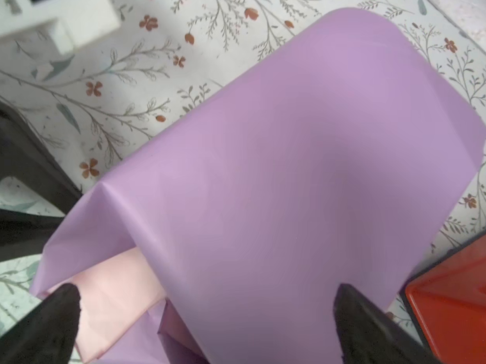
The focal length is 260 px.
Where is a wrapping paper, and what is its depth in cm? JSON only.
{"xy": [253, 233], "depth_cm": 12.5}
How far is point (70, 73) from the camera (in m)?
0.214
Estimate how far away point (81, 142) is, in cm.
20.0
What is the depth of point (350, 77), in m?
0.164
